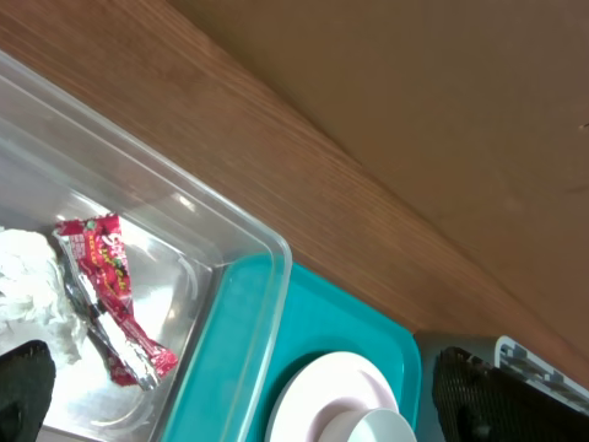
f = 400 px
Going by the hand-eye camera, the hand must shift toward the round white plate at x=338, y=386 down.
The off-center distance of the red wrapper at x=92, y=233 from the gripper centerline is 0.113 m left.
I need to move sideways to line up with the white napkin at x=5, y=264, and the move is 0.162 m left.
Along the camera's viewing axis, the round white plate is 0.422 m out.
Aligning the TCP with the round white plate requires a shift to the right.
To be level with the red wrapper at x=92, y=233, the gripper must still advance 0.190 m.
